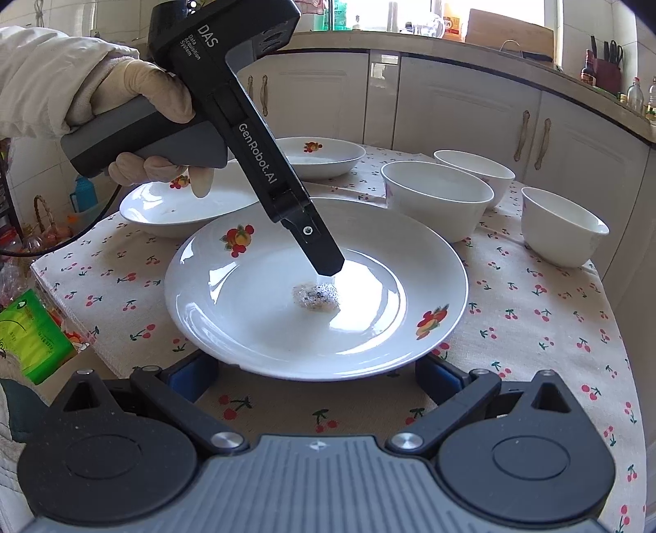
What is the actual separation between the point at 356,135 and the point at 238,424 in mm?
852

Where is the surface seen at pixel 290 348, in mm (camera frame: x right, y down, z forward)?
(-13, 33, 146)

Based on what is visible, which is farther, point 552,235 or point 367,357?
point 552,235

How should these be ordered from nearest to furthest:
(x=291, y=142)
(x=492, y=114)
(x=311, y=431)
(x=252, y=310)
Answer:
(x=311, y=431) → (x=252, y=310) → (x=291, y=142) → (x=492, y=114)

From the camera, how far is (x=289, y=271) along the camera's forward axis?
189 mm

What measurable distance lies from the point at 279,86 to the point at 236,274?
87.7 centimetres

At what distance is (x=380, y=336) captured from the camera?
15.1 cm

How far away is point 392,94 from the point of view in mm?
693

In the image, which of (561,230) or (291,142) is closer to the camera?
(561,230)

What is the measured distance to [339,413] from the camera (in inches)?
5.14

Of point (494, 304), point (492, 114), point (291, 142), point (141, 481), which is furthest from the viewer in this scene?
point (492, 114)

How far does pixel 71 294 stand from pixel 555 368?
36.0cm

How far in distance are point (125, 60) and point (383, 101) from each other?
74.2 cm

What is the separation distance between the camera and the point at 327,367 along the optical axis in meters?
0.139

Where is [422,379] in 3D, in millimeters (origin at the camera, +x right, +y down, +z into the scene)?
(44, 42, 119)

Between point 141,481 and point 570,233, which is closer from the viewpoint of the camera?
point 141,481

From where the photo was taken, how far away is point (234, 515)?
0.036 metres

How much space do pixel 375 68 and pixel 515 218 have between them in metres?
0.614

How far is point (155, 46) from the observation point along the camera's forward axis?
11.2 cm

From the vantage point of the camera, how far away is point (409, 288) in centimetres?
17.5

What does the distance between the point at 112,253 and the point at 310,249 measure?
0.209 meters

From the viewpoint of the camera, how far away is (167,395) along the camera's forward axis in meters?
0.071

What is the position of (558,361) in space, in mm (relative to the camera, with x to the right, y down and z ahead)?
(156, 52, 148)
